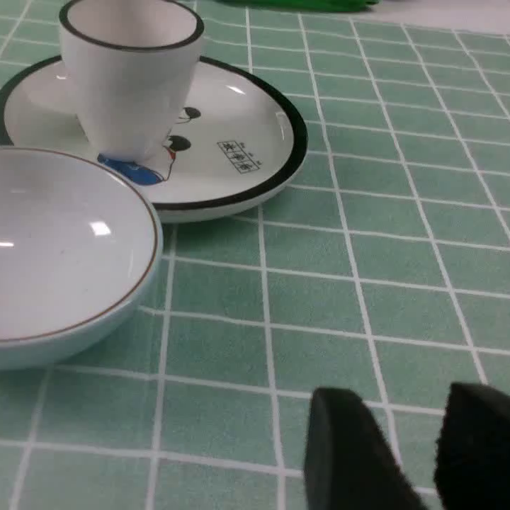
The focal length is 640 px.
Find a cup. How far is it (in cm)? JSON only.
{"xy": [107, 44], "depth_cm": 31.8}
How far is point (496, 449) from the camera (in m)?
0.090
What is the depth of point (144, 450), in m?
0.249
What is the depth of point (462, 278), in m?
0.339
